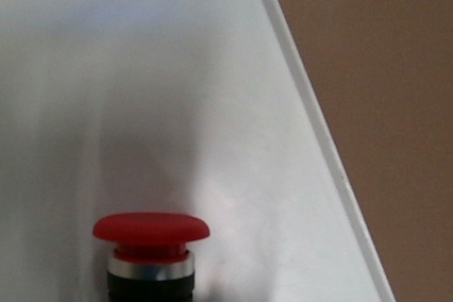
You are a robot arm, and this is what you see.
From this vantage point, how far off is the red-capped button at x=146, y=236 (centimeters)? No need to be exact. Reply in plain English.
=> The camera sees the red-capped button at x=146, y=236 at a depth of 13 cm.
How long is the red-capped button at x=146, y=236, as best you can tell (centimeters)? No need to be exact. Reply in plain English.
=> The estimate for the length of the red-capped button at x=146, y=236 is 4 cm.
